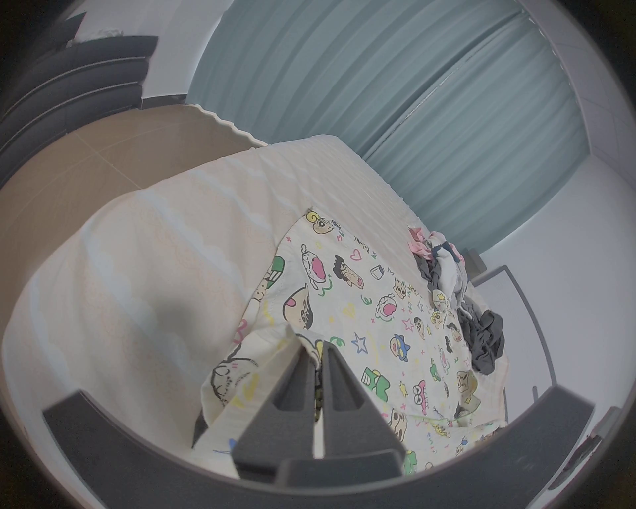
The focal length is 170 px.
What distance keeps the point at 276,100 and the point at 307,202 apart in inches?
51.93

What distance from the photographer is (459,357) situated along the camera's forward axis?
0.313m

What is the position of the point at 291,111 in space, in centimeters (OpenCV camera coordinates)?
(-19.8, -107.3, 105.4)

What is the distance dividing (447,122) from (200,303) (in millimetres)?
1602

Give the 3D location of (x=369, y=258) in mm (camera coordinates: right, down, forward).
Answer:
(92, 9, 303)

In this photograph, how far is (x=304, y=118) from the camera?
107.9 centimetres

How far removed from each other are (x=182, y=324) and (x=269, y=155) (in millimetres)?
340

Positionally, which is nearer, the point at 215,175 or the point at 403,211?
the point at 215,175

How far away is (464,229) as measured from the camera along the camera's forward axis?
1376 mm

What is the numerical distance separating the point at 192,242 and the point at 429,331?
427mm

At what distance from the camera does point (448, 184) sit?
1154 millimetres

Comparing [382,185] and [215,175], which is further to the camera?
[382,185]

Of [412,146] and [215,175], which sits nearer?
[215,175]

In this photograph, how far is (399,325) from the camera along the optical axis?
247 millimetres

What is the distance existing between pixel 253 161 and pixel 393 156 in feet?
4.084

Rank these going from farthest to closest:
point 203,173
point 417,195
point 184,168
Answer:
point 417,195, point 184,168, point 203,173

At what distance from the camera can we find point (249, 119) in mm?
1127

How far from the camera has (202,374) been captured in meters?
0.086

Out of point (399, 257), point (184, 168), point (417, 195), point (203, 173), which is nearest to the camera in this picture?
point (203, 173)

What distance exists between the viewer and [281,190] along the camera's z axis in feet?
0.877

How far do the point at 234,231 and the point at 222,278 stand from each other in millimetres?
57

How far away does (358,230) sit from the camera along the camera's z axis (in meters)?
0.359

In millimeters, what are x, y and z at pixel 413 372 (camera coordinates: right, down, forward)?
(141, 174, 201)
